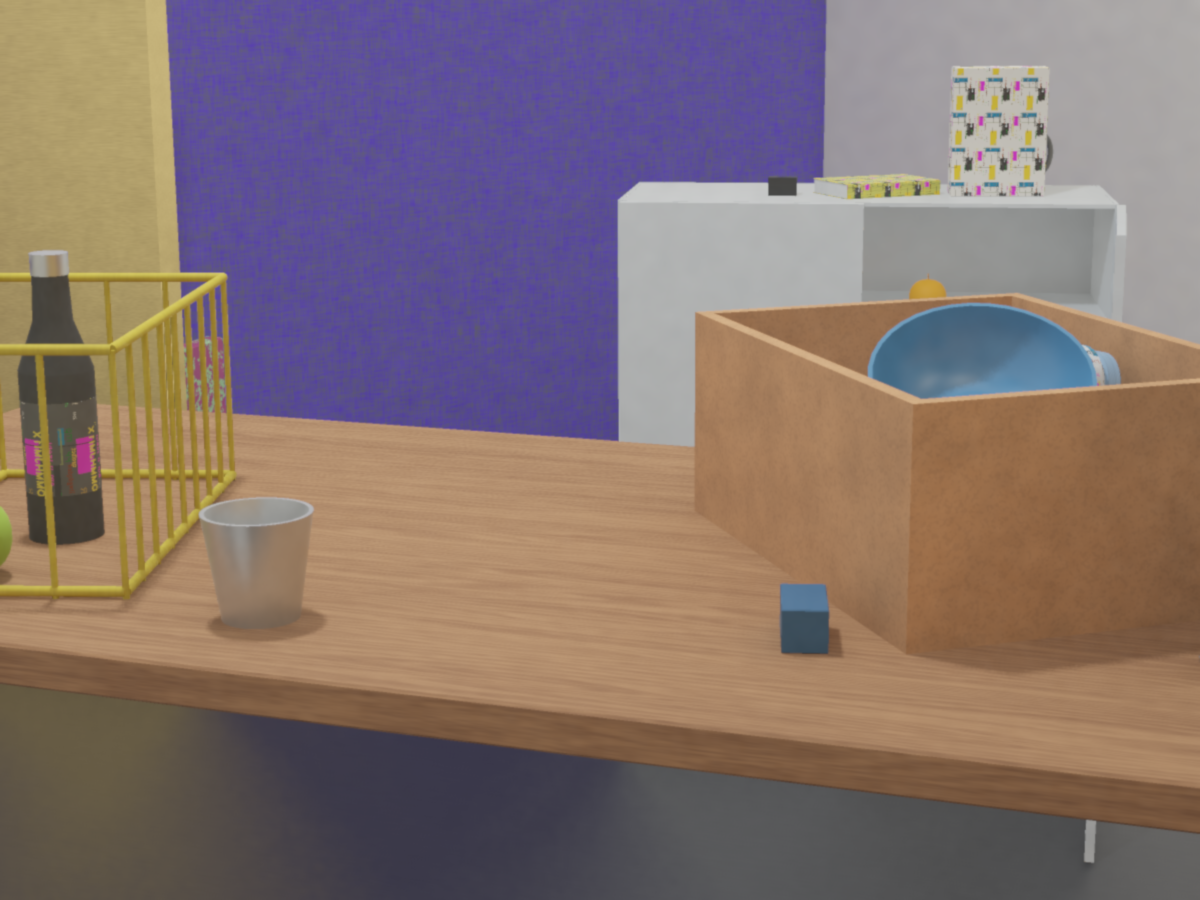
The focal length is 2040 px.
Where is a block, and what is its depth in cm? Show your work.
Position in the image: (804, 619)
Edges: (780, 618), (828, 618)
Size in pixels = 828 - 780 = 48 px
Physical size ≈ 3.2 cm
Distance = focal length · physical size / size in pixels = 2040 · 3.2 / 48 = 136.0 cm
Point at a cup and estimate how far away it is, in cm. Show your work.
Position in the image: (258, 559)
Edges: (209, 563), (306, 563)
Size in pixels = 306 - 209 = 97 px
Physical size ≈ 6.6 cm
Distance = focal length · physical size / size in pixels = 2040 · 6.6 / 97 = 138.8 cm
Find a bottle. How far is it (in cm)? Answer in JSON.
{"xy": [63, 414], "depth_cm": 161.0}
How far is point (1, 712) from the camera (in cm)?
377.1
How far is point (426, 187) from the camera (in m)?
5.328
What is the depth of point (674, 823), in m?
3.256
